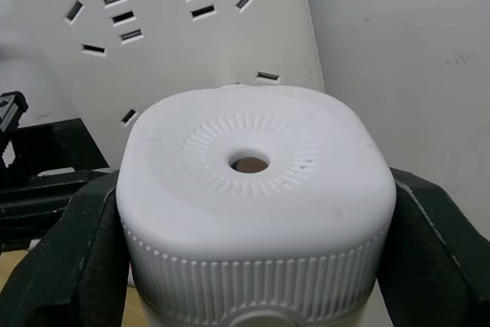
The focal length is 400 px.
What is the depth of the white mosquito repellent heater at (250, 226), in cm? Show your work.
Real span ≈ 4.7 cm
Endpoints: (125, 230), (389, 222)
Span in pixels = √((389 - 125)² + (230 - 222)²) = 264 px
Distance from the camera = focal length × real span / span in pixels = 400 × 4.7 / 264 = 7.1 cm
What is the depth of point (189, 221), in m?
0.069
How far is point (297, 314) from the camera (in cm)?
7.3
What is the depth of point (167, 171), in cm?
7.9
